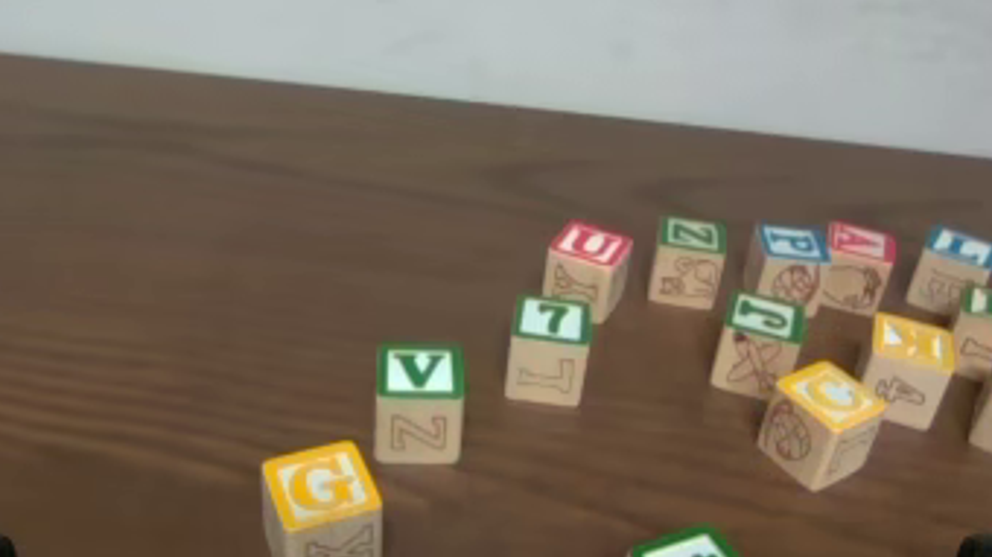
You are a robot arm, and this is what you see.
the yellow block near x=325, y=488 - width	0.030 metres
